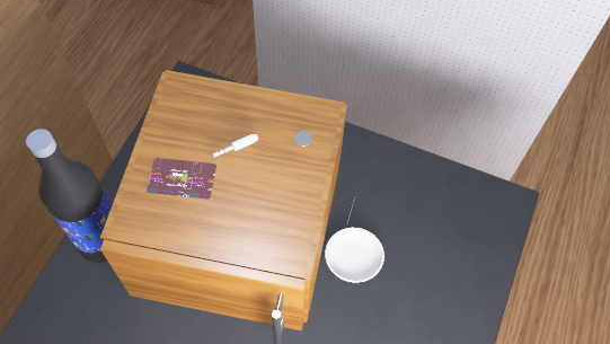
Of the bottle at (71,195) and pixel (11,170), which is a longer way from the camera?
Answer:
Pixel (11,170)
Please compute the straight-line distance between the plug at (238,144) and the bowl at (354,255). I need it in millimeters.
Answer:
273 mm
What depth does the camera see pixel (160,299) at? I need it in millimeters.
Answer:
1007 mm
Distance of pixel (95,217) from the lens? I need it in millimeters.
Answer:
936 mm
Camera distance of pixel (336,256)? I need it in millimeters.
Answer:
1058 mm
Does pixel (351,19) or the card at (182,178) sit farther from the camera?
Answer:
Pixel (351,19)
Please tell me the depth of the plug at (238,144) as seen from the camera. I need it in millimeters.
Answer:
927 mm
